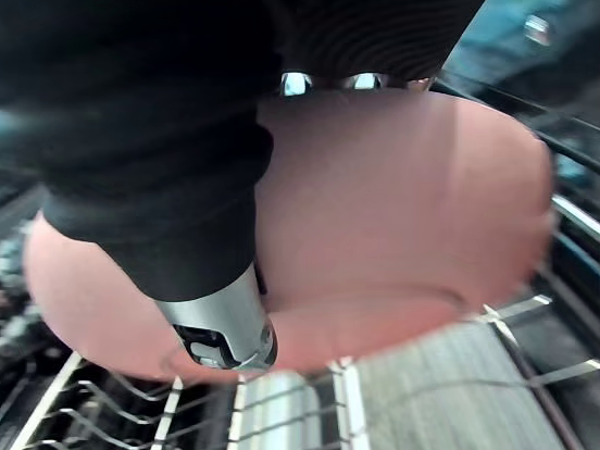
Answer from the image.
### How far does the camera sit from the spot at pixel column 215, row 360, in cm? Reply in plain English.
Its depth is about 7.5 cm.

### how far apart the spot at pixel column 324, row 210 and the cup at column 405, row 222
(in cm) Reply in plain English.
It comes to 2.3 cm.

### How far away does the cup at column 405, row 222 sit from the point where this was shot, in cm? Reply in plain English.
Approximately 9.0 cm.

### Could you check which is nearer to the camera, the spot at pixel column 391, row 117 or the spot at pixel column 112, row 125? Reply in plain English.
The spot at pixel column 112, row 125 is in front.

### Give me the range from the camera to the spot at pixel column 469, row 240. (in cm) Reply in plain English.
Somewhere near 9.6 cm.

